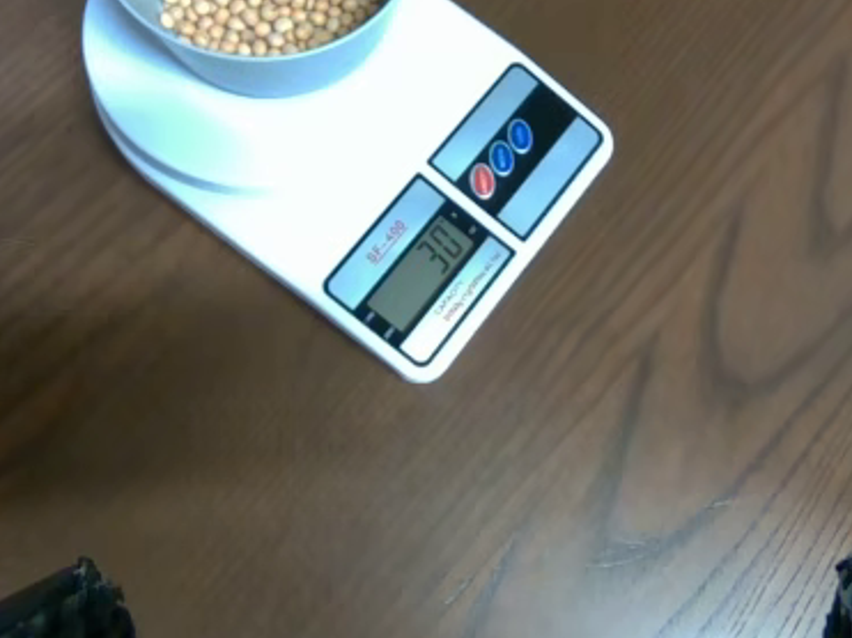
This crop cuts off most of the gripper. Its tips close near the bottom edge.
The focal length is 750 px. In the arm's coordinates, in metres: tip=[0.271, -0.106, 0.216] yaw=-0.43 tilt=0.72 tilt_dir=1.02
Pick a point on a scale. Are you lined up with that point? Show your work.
Scale: at (391, 184)
Going straight down, the gripper lands at: (418, 571)
Gap right in the image ~ -0.018 m
Gap up in the image ~ 0.161 m
Image right, in the arm's axes = (cos(yaw), sin(yaw)) = (cos(-0.43), sin(-0.43)) = (0.909, -0.417)
Image up, in the arm's axes = (-sin(yaw), cos(yaw)) = (0.417, 0.909)
Move = gap right * image right + gap up * image up = -0.018 * (0.909, -0.417) + 0.161 * (0.417, 0.909) = (0.051, 0.154) m
Goal = tip + move = (0.271, -0.106) + (0.051, 0.154) = (0.322, 0.048) m
Length of the move = sqrt(0.051**2 + 0.154**2) = 0.162 m
Lined up (within 0.02 m)? 0.162 >= 0.02, so no
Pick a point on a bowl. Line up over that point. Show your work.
Bowl: at (279, 76)
Going straight down, the gripper lands at: (418, 571)
Gap right in the image ~ -0.061 m
Gap up in the image ~ 0.178 m
Image right, in the arm's axes = (cos(yaw), sin(yaw)) = (cos(-0.43), sin(-0.43)) = (0.909, -0.417)
Image up, in the arm's axes = (-sin(yaw), cos(yaw)) = (0.417, 0.909)
Move = gap right * image right + gap up * image up = -0.061 * (0.909, -0.417) + 0.178 * (0.417, 0.909) = (0.019, 0.187) m
Goal = tip + move = (0.271, -0.106) + (0.019, 0.187) = (0.290, 0.081) m
Length of the move = sqrt(0.019**2 + 0.187**2) = 0.188 m
Already lined up (within 0.02 m)? 0.188 >= 0.02, so no
